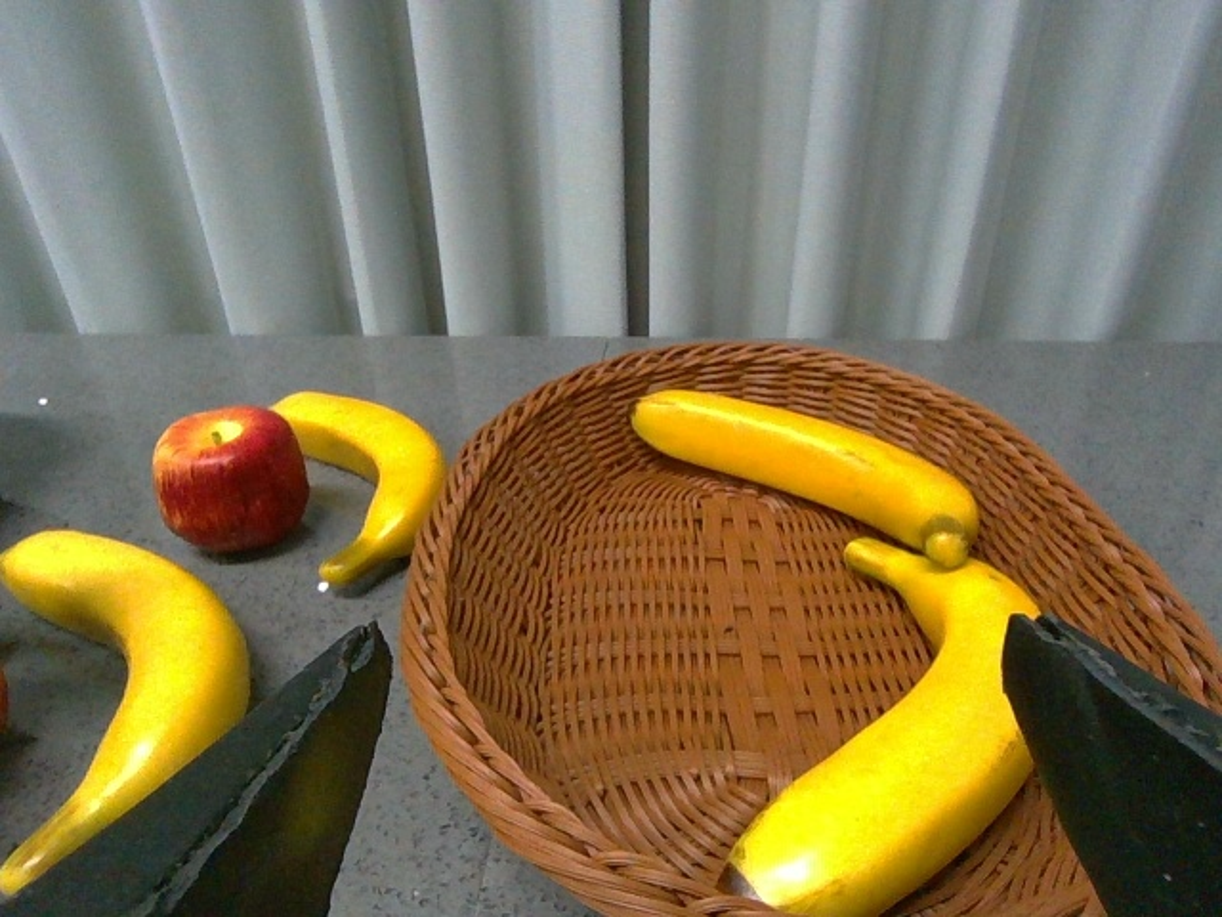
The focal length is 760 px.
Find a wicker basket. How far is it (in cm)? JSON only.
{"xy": [642, 635], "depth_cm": 31.5}
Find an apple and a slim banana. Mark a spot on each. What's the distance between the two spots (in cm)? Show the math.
Apple: at (231, 486), depth ≈ 35.6 cm
Slim banana: at (808, 457), depth ≈ 36.8 cm
Offset across the image ≈ 27.4 cm
Depth offset = 36.8 - 35.6 = 1.2 cm
Total distance = sqrt(offset across the image^2 + depth offset^2) = sqrt(27.4^2 + 1.2^2) = 27.4 cm
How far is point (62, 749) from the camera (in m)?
0.281
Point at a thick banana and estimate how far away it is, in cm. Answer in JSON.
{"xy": [100, 587], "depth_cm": 30.6}
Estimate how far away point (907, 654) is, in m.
0.302
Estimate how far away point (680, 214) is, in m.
0.607
